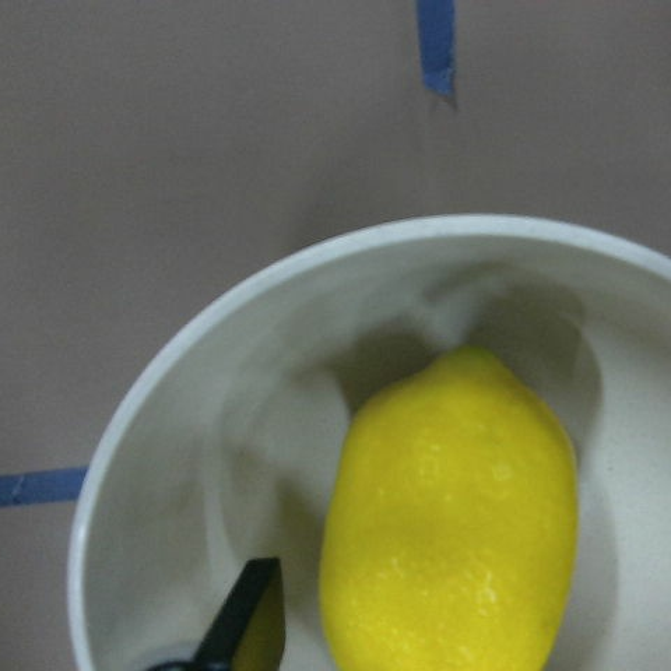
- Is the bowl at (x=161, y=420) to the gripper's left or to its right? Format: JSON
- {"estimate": "left"}
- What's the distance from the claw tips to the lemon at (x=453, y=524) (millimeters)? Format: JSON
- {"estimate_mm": 36}
